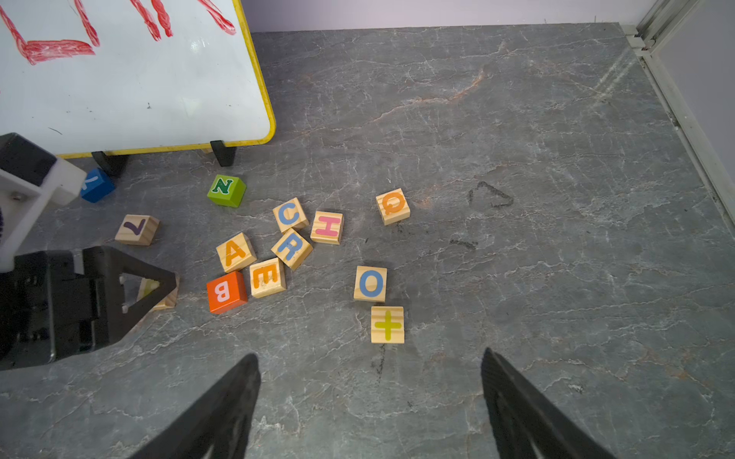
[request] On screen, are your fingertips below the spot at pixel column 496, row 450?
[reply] No.
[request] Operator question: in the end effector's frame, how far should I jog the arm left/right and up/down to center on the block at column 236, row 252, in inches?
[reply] Shift 5.5 in to the left and 2.2 in down.
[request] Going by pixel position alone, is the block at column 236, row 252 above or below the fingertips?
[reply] In the 2D image, the block at column 236, row 252 is above the fingertips.
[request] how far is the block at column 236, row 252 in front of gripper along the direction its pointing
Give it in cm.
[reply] About 16.6 cm, forward only.
